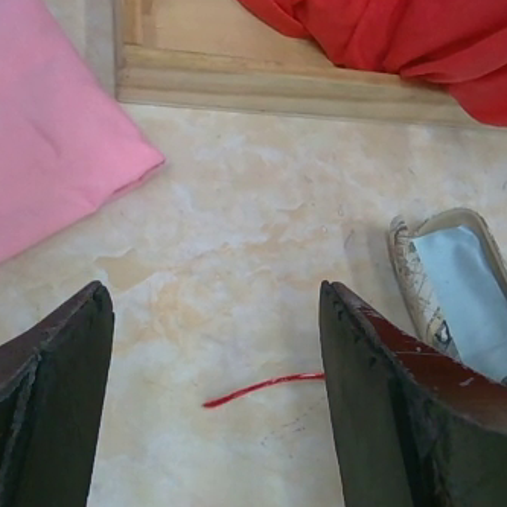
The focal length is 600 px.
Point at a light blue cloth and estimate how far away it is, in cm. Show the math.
Pixel: (495, 349)
Edges: (438, 232), (506, 375)
Span in the image = √((506 - 438)² + (375 - 232)²) = 158 px
Actual span ≈ 11.9 cm
Depth = focal length × actual span / span in the image = 600 × 11.9 / 158 = 45.2 cm
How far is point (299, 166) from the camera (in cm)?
50.3
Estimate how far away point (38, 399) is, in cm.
8.9
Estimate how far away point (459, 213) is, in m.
0.470
